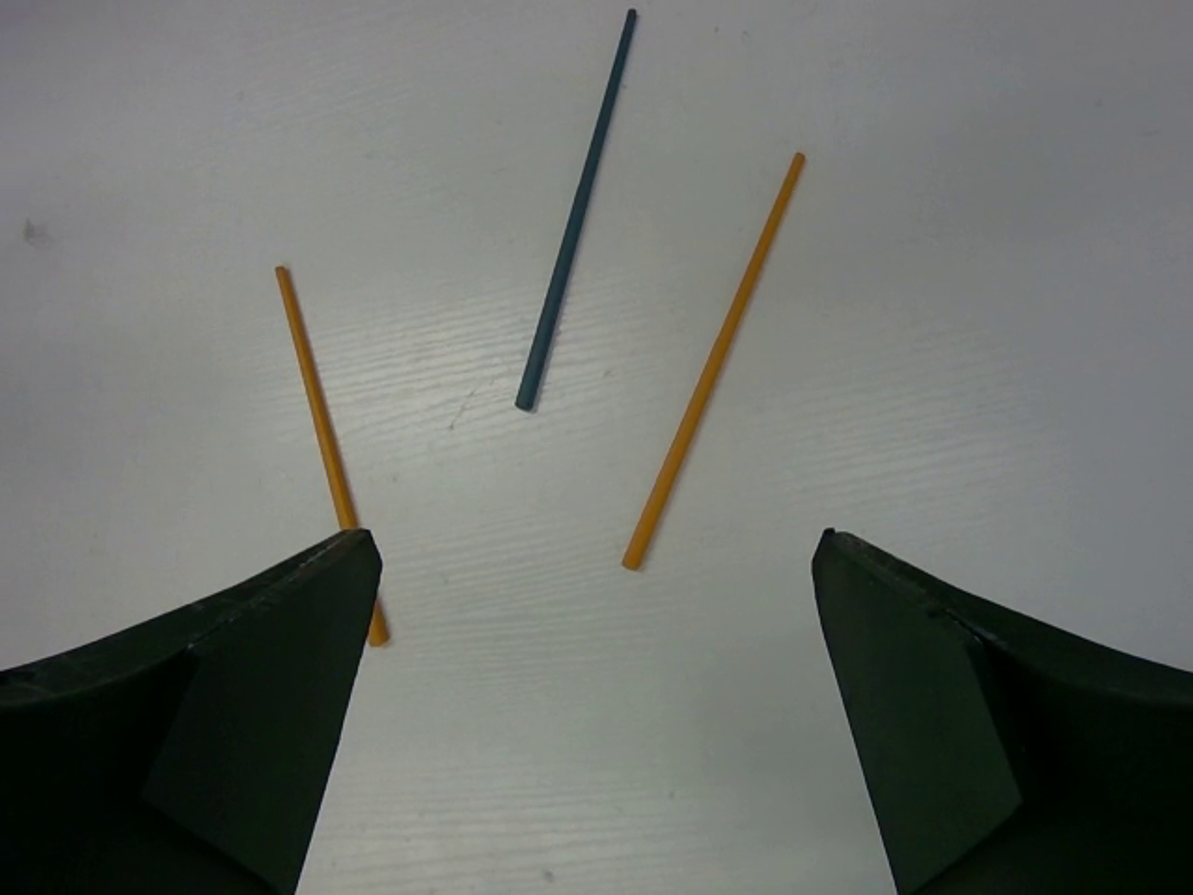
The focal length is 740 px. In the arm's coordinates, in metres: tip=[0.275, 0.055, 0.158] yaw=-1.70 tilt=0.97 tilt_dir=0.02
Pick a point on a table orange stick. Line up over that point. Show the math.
Table orange stick: pixel (718, 357)
Spot straight below the gripper: (678, 533)
Gap right in the image ≈ 0.018 m
Gap up in the image ≈ 0.072 m
Image right, in the arm's axes = (cos(yaw), sin(yaw)) = (cos(-1.70), sin(-1.70)) = (-0.129, -0.992)
Image up, in the arm's axes = (-sin(yaw), cos(yaw)) = (0.992, -0.129)
Move = gap right × image right + gap up × image up = 0.018 × (-0.129, -0.992) + 0.072 × (0.992, -0.129) = (0.069, -0.027) m
Goal = tip + move = (0.275, 0.055) + (0.069, -0.027) = (0.344, 0.028) m
Distance to move = √(0.069² + (-0.027)²) = 0.074 m
Lined up before the move (within 0.02 m)? 0.074 ≥ 0.02, so no
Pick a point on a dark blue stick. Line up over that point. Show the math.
Dark blue stick: pixel (575, 209)
Spot straight below the gripper: (678, 533)
Gap right in the image ≈ -0.042 m
Gap up in the image ≈ 0.141 m
Image right, in the arm's axes = (cos(yaw), sin(yaw)) = (cos(-1.70), sin(-1.70)) = (-0.129, -0.992)
Image up, in the arm's axes = (-sin(yaw), cos(yaw)) = (0.992, -0.129)
Move = gap right × image right + gap up × image up = -0.042 × (-0.129, -0.992) + 0.141 × (0.992, -0.129) = (0.145, 0.023) m
Goal = tip + move = (0.275, 0.055) + (0.145, 0.023) = (0.420, 0.078) m
Distance to move = √(0.145² + 0.023²) = 0.147 m
Lined up before the move (within 0.02 m)? 0.147 ≥ 0.02, so no
